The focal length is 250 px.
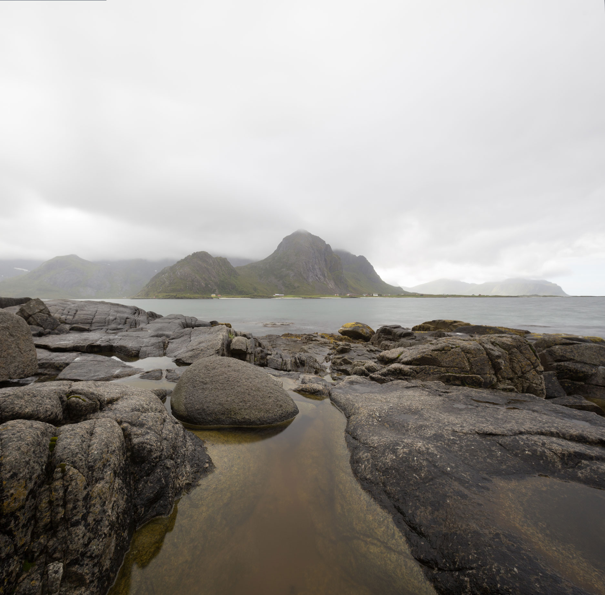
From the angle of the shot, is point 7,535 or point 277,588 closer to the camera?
point 7,535

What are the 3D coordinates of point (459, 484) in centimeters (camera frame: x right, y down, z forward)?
(305, 364, 485)

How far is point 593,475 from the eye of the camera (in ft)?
16.9

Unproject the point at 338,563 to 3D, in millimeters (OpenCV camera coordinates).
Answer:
(568, 4142, 3881)

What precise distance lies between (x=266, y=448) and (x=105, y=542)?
12.3 ft

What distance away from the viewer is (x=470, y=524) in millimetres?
4020

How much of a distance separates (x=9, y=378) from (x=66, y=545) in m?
10.7

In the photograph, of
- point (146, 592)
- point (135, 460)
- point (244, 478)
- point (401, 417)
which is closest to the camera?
point (146, 592)

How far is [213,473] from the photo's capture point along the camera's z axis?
223 inches

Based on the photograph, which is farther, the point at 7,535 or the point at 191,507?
the point at 191,507

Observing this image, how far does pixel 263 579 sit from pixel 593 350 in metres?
18.3

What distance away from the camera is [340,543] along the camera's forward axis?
13.8 feet

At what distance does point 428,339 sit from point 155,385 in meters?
18.2

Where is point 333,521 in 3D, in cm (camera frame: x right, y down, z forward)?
(57, 413, 459)

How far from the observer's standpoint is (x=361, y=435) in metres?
6.96

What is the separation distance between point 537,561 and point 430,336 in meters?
20.2

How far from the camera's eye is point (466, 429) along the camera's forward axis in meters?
6.57

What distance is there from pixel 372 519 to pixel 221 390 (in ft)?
17.7

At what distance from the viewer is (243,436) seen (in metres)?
7.23

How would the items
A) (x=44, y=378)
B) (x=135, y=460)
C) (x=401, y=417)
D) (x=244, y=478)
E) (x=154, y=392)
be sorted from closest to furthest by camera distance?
(x=135, y=460) → (x=244, y=478) → (x=401, y=417) → (x=154, y=392) → (x=44, y=378)

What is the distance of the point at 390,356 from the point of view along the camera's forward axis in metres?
13.7

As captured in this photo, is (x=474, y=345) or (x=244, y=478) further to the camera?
(x=474, y=345)

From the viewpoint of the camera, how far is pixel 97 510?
3535mm
